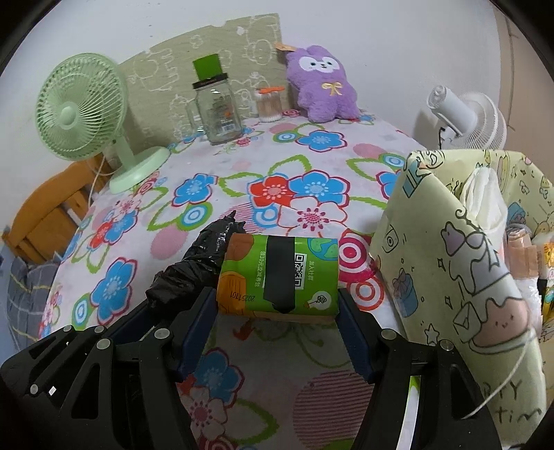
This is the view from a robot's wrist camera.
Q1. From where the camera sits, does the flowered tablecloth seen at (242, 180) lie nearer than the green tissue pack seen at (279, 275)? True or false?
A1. false

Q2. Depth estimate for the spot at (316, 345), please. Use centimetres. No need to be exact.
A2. 13

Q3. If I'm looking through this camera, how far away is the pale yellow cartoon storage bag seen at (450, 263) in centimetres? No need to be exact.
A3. 7

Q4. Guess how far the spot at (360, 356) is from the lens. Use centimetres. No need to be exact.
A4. 7

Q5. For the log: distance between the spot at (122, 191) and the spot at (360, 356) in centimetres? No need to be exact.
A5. 48

